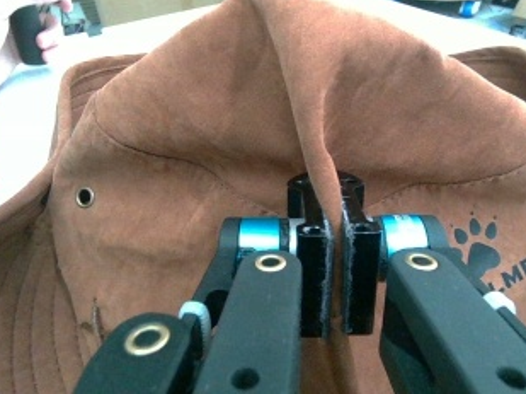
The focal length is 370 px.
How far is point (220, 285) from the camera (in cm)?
7.4
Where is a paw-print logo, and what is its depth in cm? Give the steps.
Pixel: (484, 261)
Edge pixels: (470, 220), (492, 268)
Size in the image = sqrt((492 - 470)^2 + (268 - 220)^2) = 53 px
True size: about 2.2 cm
Distance from the camera = focal length * true size / size in the image = 370 * 2.2 / 53 = 15.4 cm
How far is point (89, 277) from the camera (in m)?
0.15
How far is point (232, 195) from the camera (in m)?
0.15
